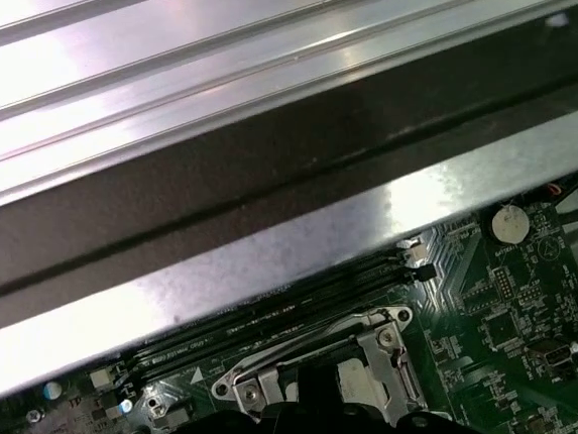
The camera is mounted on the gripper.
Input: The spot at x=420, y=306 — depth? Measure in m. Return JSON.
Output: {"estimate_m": 0.198}
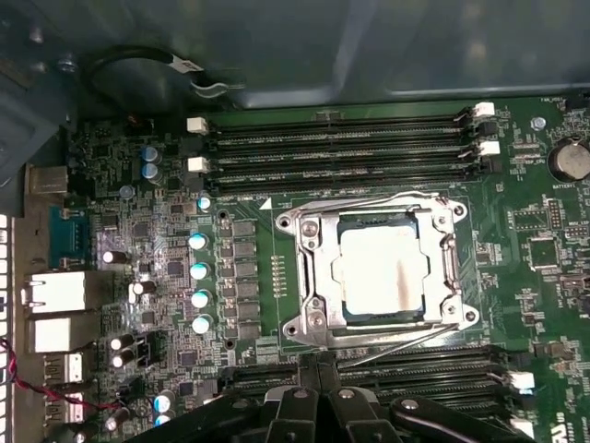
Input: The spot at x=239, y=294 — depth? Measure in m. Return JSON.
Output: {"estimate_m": 0.184}
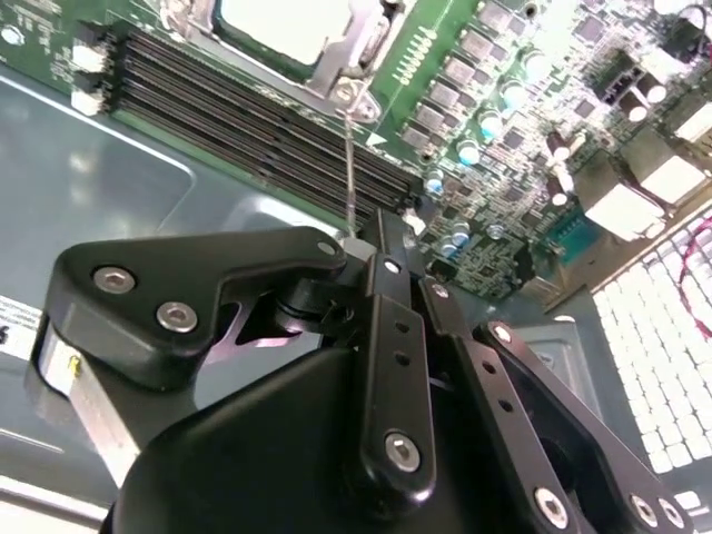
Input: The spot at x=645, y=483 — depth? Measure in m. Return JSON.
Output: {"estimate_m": 0.088}
